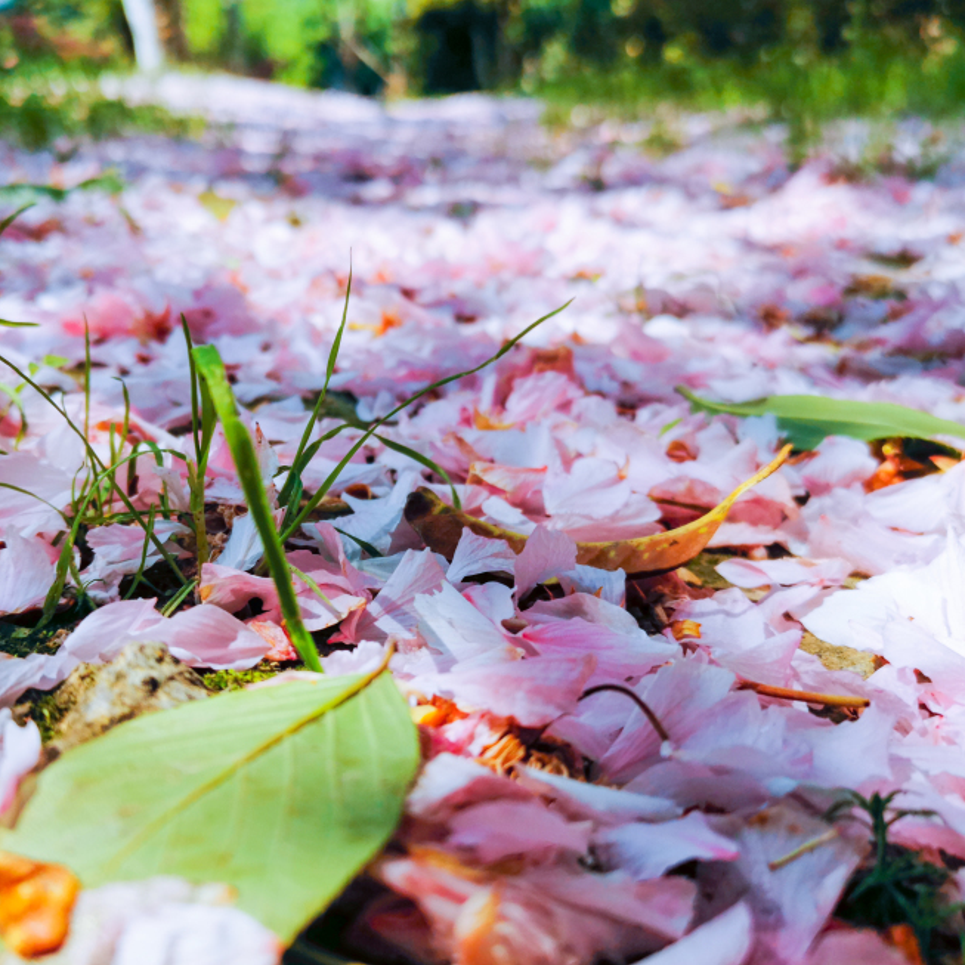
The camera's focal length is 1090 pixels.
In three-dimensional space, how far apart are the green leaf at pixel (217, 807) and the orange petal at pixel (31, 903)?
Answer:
Roughly 1.0in.
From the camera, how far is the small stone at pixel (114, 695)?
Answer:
Roughly 7.2in.
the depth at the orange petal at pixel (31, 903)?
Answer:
Roughly 5.4in.
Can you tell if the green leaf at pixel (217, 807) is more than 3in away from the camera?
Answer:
Yes.
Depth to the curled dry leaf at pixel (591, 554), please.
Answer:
Roughly 9.5in.
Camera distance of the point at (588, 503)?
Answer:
Roughly 10.4in.
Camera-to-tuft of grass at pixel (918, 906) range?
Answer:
Roughly 6.1in.
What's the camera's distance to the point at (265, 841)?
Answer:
Roughly 5.7in.
